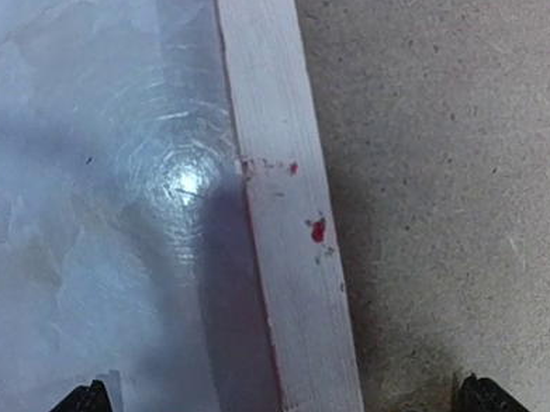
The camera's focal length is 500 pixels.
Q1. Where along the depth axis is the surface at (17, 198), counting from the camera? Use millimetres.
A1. approximately 105 millimetres

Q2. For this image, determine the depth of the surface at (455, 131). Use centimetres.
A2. approximately 10.7 centimetres

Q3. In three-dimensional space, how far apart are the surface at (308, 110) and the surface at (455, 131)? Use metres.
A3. approximately 0.038 metres

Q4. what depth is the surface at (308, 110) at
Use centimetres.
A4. approximately 9.1 centimetres

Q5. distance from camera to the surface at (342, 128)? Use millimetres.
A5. approximately 106 millimetres

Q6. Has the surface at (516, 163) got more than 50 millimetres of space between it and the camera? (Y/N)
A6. Y

